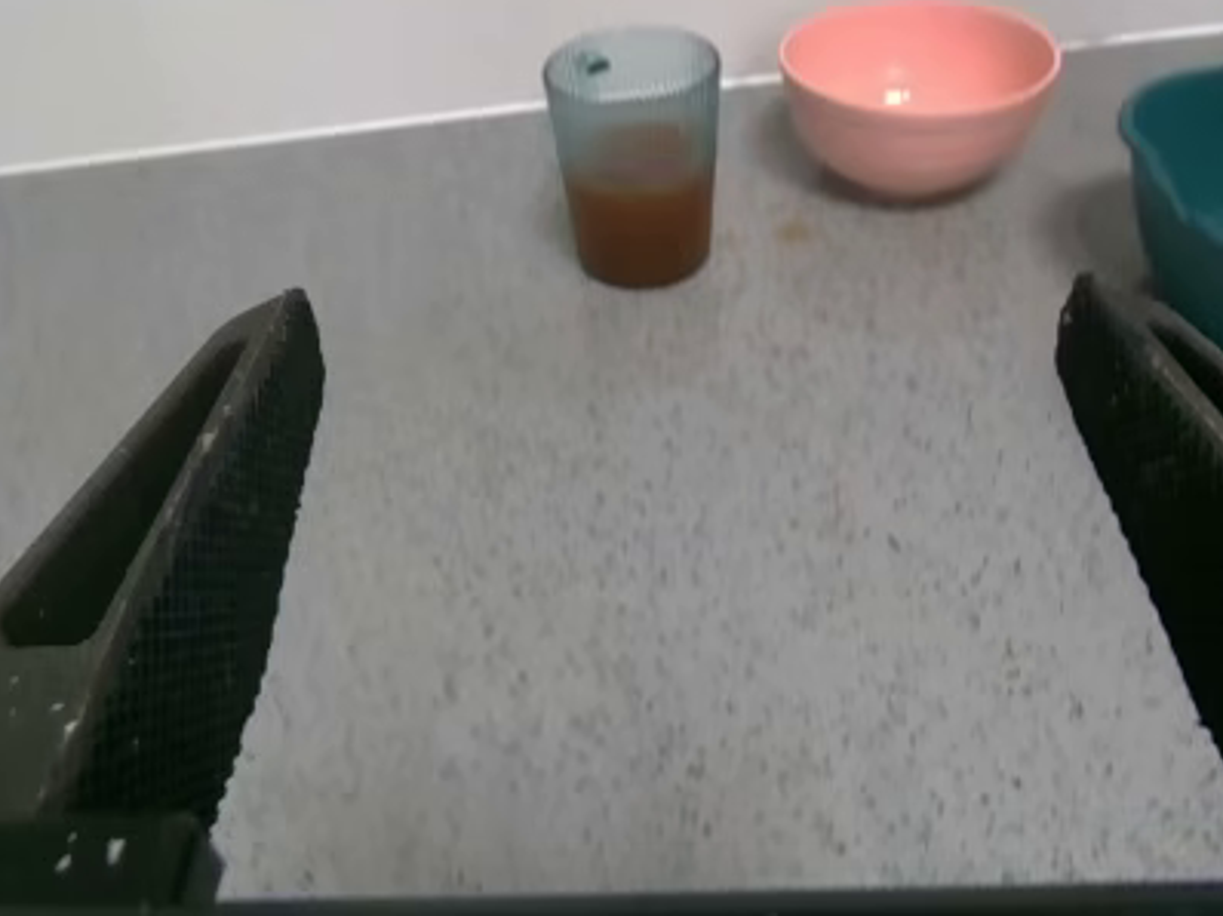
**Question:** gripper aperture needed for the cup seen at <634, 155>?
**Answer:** About 73 millimetres.

